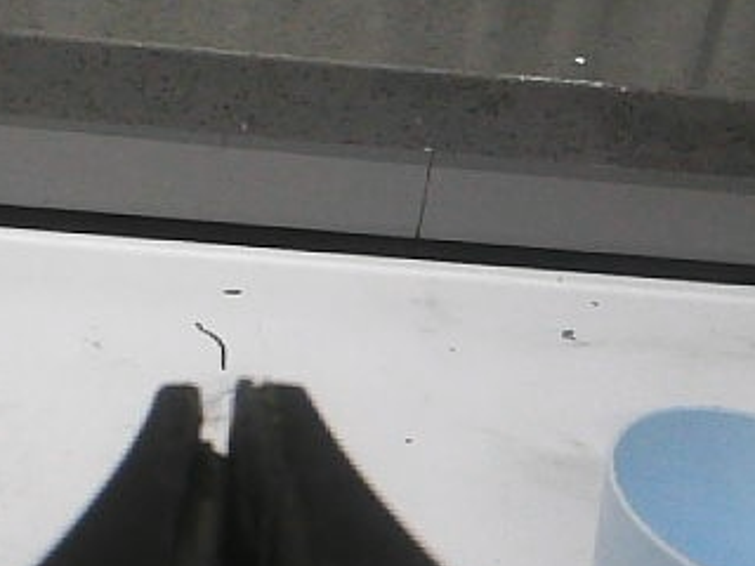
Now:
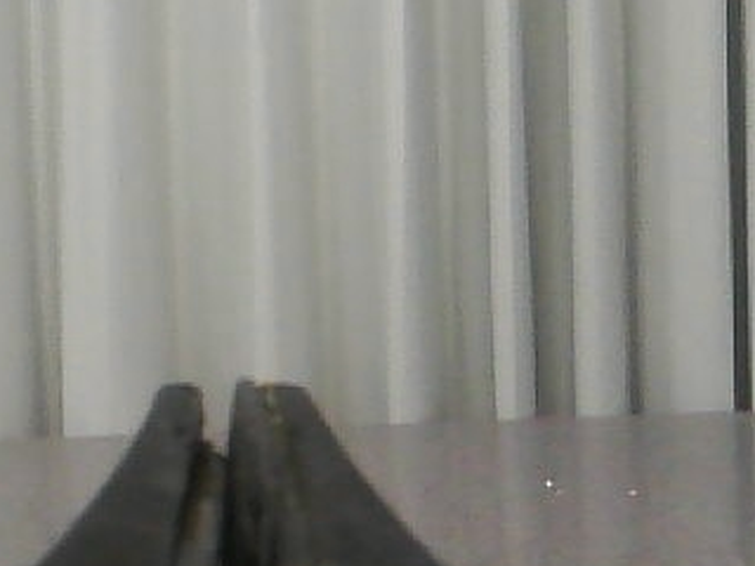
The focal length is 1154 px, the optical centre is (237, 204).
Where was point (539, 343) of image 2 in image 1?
out of view
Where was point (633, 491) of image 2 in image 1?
out of view
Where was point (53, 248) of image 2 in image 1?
out of view
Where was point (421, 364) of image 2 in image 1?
out of view
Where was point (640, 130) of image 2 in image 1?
out of view
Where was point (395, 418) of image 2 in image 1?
out of view
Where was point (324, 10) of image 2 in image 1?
out of view
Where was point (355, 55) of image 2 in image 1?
out of view
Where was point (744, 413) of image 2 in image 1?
out of view
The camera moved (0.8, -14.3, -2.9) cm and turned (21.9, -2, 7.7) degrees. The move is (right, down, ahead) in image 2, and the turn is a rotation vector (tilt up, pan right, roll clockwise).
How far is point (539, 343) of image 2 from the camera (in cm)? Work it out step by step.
In image 1: out of view, so can't triangulate
Depth ≈ 117.0 cm
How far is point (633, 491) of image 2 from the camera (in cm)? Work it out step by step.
In image 1: out of view, so can't triangulate
Depth ≈ 92.1 cm
